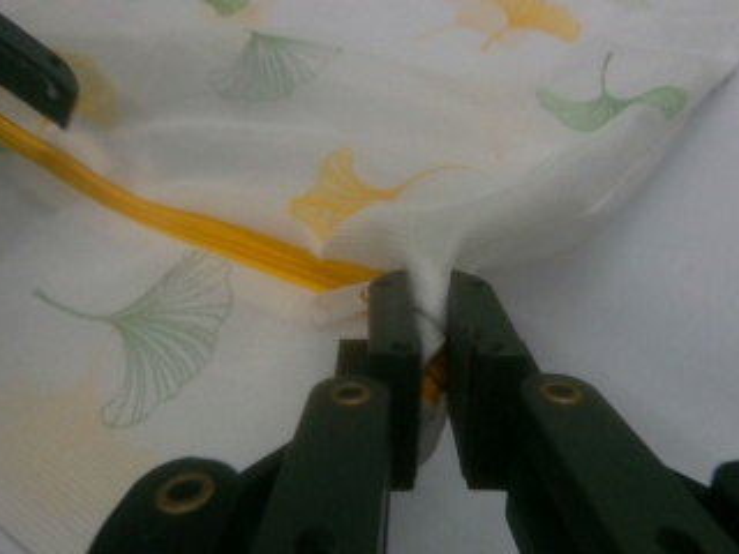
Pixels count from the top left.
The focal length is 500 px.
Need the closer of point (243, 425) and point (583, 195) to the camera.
point (243, 425)
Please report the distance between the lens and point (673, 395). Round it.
6 in
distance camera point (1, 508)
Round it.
5 in
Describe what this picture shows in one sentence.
A dark robot gripper holds a bunched part of a sheer white fabric item printed with green and yellow ginkgo leaves, resting on a pale surface.
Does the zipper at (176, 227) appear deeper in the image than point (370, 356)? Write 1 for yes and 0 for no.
1
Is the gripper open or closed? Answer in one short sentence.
The gripper is closed on the fabric.
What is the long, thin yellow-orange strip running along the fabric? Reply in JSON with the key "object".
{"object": "zipper"}
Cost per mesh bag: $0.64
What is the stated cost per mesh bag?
$0.64 per bag
